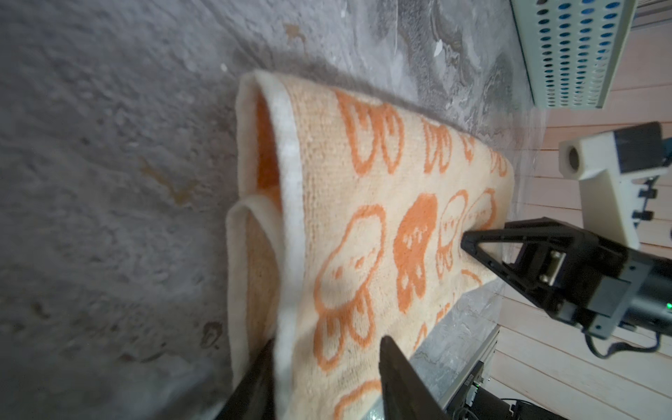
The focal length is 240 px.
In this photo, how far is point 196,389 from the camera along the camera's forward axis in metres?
0.080

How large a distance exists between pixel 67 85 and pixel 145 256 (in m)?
0.039

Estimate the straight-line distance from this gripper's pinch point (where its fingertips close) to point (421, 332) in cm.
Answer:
11.8

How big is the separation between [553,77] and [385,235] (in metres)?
0.379

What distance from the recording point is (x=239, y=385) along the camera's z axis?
71mm

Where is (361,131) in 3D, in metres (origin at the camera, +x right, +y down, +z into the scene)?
(0.012, -0.029, 0.085)

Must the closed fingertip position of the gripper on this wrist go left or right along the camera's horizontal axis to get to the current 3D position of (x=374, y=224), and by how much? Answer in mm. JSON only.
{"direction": "right", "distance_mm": 21}

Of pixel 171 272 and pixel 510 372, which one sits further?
pixel 510 372

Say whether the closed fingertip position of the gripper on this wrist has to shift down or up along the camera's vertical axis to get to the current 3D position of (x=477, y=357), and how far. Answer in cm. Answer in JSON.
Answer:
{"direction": "down", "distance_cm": 21.9}

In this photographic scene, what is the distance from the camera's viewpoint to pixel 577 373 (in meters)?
0.568

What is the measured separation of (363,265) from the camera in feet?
0.358

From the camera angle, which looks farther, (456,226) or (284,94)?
(456,226)

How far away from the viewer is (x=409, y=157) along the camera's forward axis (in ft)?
0.374

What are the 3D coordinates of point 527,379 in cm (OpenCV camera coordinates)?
(53.6, 41.0, 63.1)

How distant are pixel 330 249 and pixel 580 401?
871 mm

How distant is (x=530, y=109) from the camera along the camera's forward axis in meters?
0.388

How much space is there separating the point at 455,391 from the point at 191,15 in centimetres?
52.5

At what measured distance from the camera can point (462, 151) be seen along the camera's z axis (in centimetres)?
16.5

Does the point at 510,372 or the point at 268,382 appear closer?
the point at 268,382

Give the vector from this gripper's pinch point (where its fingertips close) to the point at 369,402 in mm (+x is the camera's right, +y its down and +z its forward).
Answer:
(24, 48, 40)

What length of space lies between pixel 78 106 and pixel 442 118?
0.188 metres

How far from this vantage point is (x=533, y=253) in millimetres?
207

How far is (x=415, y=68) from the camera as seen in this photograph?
13.6cm

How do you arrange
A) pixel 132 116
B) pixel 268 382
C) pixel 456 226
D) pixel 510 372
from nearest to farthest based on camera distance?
pixel 132 116 → pixel 268 382 → pixel 456 226 → pixel 510 372

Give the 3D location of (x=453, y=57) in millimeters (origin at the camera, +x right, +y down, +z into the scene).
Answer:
(88, -105, 166)

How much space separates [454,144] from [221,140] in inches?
5.57

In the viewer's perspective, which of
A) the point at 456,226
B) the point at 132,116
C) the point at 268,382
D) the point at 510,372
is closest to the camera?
the point at 132,116
